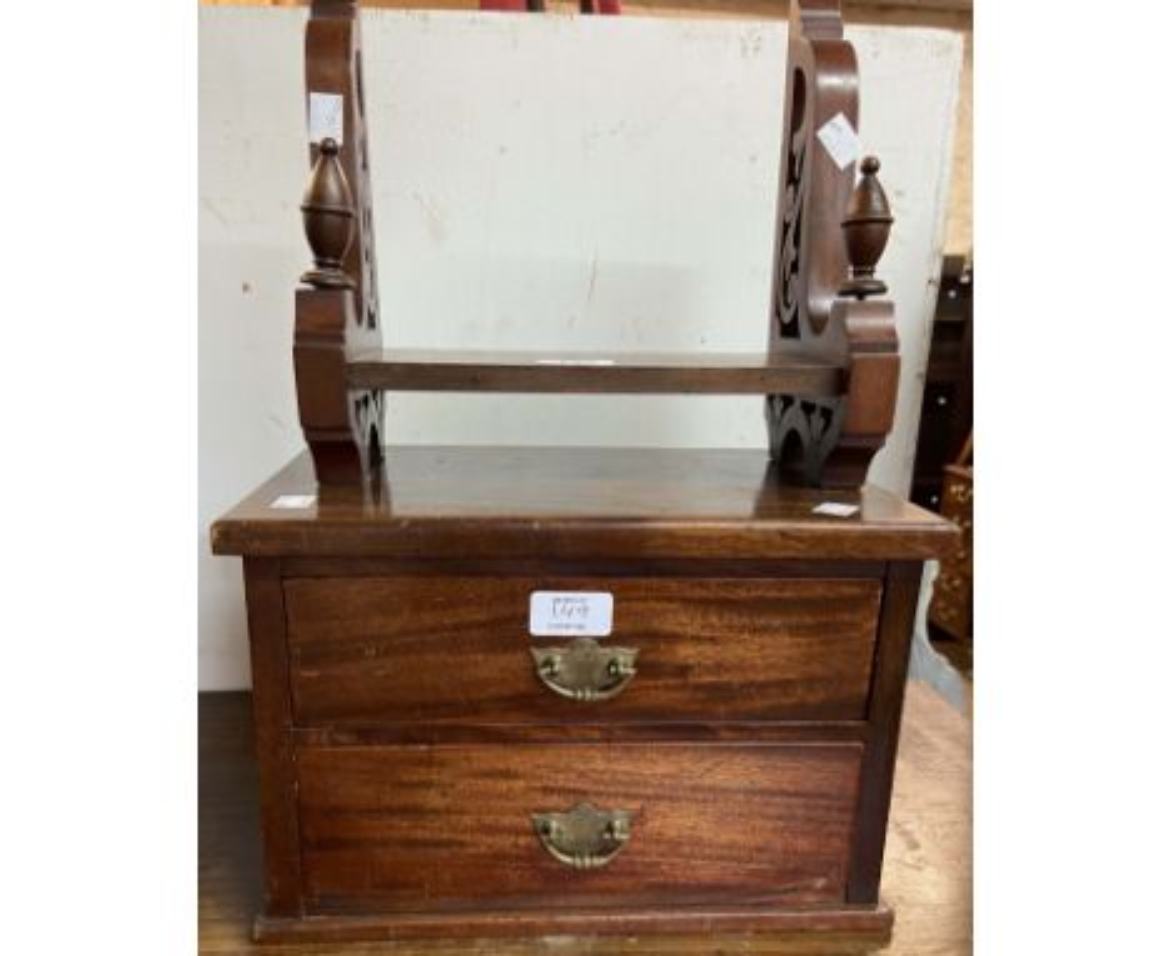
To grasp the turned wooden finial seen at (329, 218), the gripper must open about 3.1cm.
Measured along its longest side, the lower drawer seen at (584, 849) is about 35.4cm.
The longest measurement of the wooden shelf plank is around 32.1cm.
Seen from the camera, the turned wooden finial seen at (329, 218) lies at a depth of 60.6cm.
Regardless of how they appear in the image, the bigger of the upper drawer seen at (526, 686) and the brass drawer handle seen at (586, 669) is the upper drawer.
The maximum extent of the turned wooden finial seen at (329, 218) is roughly 9.1cm.
